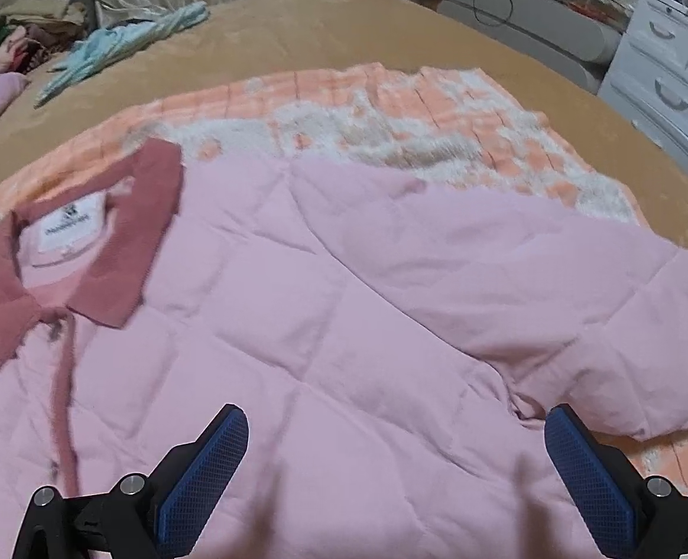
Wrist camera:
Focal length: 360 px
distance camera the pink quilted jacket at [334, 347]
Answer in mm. Approx. 173 millimetres
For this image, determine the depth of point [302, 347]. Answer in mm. Approx. 175 millimetres
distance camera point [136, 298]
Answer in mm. Approx. 198 millimetres
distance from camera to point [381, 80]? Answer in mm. Approx. 401 millimetres
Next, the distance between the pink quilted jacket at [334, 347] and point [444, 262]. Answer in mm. Approx. 73 millimetres
